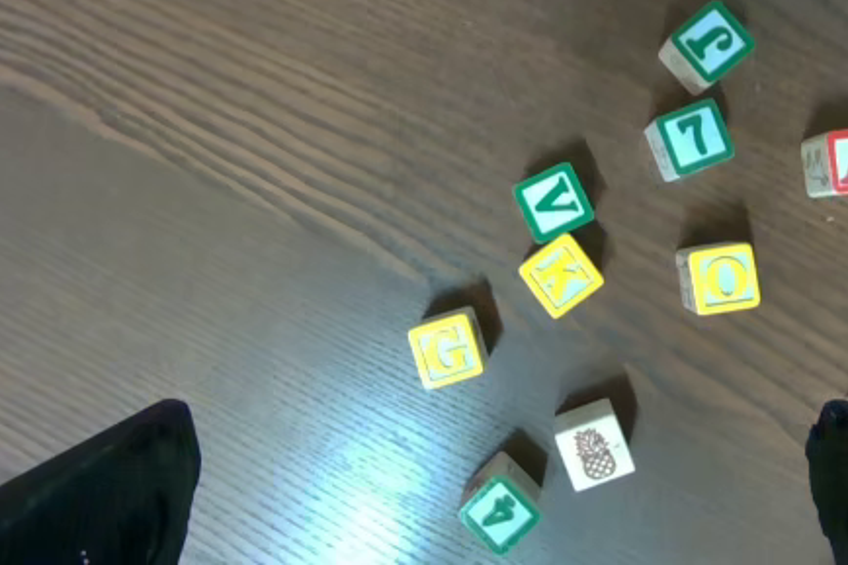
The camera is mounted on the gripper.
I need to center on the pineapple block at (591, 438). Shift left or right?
right

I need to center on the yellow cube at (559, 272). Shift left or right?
right

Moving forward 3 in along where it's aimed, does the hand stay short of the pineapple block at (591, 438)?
yep

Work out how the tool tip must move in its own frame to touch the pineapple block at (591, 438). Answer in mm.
right 44 mm, down 153 mm and forward 149 mm

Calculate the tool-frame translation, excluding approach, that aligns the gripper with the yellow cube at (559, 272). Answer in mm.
right 30 mm and down 85 mm

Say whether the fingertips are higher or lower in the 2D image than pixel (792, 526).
higher

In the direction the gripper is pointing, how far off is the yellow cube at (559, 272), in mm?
186 mm

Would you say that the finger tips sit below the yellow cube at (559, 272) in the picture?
yep

